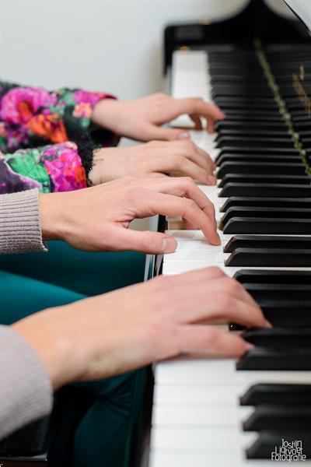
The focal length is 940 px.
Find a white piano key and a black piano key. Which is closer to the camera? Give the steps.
White piano key: pixel (199, 439), depth ≈ 54.2 cm
Black piano key: pixel (260, 168), depth ≈ 87.2 cm
Depths: 54.2 < 87.2
Closer to the camera: white piano key
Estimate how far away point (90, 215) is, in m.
0.733
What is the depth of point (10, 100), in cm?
104.9
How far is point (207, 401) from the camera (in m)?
0.565
